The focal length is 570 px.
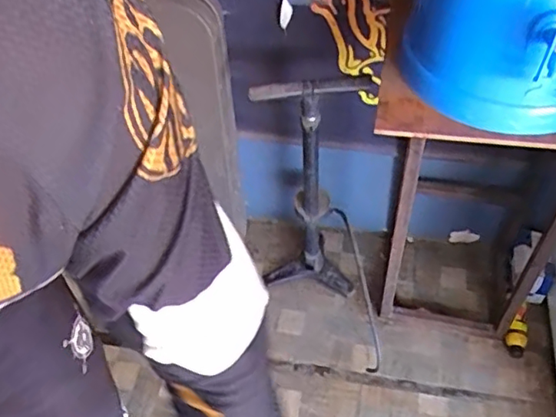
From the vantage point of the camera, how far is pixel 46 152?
23.6 centimetres

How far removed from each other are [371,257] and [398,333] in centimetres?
22.2

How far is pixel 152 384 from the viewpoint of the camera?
4.341 feet

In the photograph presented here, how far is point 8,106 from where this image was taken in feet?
0.72

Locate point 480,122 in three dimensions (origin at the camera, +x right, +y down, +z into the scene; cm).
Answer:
(27.1, -11.6, 76.3)

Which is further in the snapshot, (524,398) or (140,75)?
(524,398)

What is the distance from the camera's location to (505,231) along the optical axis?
140.6 centimetres

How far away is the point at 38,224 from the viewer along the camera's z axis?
26.5cm

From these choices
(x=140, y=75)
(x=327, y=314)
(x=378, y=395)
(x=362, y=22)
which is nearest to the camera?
(x=140, y=75)

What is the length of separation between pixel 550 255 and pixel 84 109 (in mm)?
1297

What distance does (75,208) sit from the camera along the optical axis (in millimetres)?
258

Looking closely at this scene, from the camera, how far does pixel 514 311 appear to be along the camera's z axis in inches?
52.09

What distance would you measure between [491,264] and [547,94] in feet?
2.79

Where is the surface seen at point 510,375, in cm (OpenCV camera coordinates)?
(53.2, 38.4, 130.3)

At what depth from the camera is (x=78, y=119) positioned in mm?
234

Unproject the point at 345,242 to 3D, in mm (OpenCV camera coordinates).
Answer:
(179, 91, 1514)

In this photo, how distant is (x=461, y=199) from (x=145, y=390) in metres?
0.86

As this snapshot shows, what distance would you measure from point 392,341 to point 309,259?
282 millimetres

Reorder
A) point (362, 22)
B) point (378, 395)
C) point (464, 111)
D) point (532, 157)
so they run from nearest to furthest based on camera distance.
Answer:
1. point (464, 111)
2. point (362, 22)
3. point (532, 157)
4. point (378, 395)

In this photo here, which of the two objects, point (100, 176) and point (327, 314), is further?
point (327, 314)

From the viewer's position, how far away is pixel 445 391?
4.240ft

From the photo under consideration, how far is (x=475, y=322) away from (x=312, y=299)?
402 mm

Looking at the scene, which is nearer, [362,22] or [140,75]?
[140,75]
